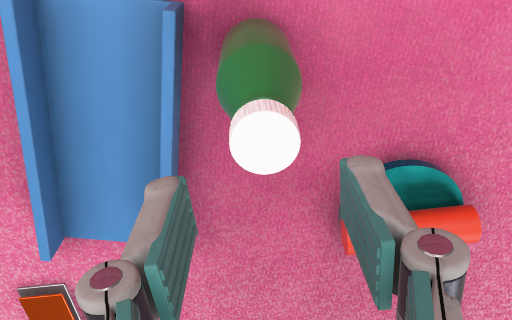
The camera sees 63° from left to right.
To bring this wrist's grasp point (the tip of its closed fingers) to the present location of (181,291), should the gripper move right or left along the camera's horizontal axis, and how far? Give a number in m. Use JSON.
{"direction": "left", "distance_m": 0.025}

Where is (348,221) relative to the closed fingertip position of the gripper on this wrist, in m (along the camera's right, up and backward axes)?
(0.026, -0.001, 0.000)

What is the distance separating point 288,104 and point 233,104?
3.0 centimetres

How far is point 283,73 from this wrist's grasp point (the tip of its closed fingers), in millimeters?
125

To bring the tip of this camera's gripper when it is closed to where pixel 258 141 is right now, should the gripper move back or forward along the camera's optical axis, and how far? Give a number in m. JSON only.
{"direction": "forward", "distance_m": 0.061}

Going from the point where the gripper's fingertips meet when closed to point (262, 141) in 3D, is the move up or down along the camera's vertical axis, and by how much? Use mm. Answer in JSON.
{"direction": "up", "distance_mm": 27}

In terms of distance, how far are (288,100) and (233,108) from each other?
30 millimetres

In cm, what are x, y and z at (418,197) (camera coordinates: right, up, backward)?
(15.5, -3.6, -40.0)

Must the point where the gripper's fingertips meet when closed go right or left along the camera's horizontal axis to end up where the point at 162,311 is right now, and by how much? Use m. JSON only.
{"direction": "left", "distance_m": 0.028}

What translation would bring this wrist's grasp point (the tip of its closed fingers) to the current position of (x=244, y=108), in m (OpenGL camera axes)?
(-0.009, 0.043, -0.064)

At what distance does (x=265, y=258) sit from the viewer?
0.454m

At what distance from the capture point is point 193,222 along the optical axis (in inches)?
5.79

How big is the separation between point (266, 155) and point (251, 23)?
5.89 inches

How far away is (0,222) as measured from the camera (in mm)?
424

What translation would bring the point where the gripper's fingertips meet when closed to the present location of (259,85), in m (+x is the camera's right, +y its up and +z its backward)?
(-0.002, 0.058, -0.088)

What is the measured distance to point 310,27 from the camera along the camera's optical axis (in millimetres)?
337

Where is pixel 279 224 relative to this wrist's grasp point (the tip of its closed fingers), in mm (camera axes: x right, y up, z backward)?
(21, -48, -297)

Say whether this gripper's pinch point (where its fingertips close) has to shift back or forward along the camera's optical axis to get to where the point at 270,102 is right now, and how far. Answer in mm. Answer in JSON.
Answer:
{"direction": "forward", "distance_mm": 65}

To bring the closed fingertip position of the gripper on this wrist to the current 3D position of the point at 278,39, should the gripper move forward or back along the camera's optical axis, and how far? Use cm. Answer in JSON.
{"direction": "forward", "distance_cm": 14.5}

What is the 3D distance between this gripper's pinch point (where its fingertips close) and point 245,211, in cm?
29.0
